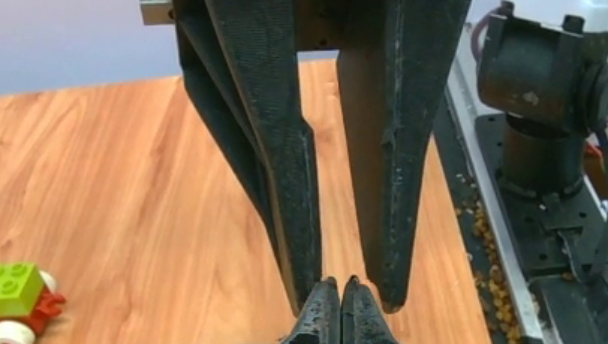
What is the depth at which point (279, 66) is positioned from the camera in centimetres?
13.0

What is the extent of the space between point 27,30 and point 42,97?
0.310ft

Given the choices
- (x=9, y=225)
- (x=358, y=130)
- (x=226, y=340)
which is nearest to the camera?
(x=358, y=130)

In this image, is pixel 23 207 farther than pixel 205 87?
Yes

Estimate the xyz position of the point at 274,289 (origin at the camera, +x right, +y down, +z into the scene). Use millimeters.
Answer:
(-20, 85, 468)

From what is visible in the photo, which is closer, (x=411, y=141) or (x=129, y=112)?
(x=411, y=141)

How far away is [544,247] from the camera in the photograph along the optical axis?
455 mm

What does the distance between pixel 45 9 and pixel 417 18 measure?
0.725 m

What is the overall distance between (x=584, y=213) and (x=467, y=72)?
0.804ft

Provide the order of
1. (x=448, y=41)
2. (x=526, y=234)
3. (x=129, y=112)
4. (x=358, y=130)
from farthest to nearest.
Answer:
(x=129, y=112) > (x=526, y=234) > (x=358, y=130) > (x=448, y=41)

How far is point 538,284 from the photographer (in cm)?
43.6

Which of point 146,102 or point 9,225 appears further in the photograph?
point 146,102

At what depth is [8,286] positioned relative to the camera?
1.440ft

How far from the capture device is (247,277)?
1.578ft

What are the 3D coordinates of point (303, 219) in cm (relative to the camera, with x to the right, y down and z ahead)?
(0.0, 1.0, 14.2)

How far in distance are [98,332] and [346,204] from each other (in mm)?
213

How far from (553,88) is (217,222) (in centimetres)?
27.8

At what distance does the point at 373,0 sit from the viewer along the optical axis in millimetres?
141

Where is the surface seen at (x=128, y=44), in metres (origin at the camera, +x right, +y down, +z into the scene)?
(-0.205, -0.149, 0.791)

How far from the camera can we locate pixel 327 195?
0.546 m

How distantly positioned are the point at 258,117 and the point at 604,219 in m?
0.409

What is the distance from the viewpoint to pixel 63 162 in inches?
25.05

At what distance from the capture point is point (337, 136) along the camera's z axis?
2.004 feet
